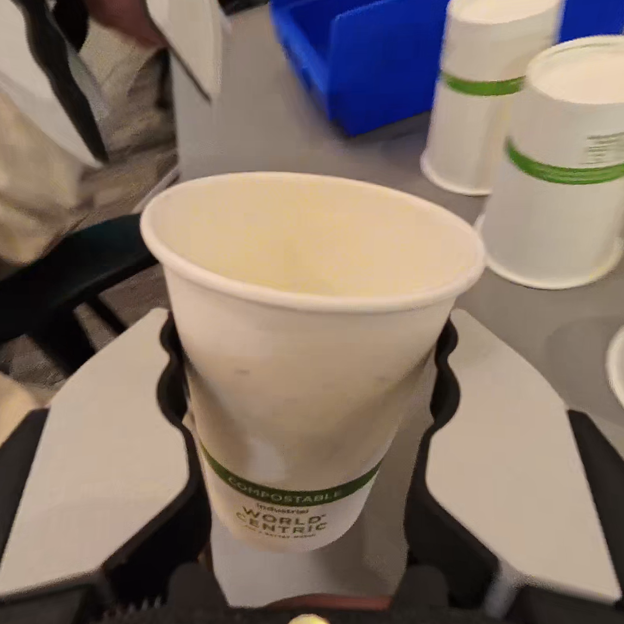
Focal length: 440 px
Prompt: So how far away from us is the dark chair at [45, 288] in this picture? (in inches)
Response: Approximately 16 in.

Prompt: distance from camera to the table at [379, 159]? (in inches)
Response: I'd say 15 in.

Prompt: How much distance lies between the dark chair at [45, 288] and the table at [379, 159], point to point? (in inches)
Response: About 13 in, straight-line.

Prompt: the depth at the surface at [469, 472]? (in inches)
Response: About 3 in.

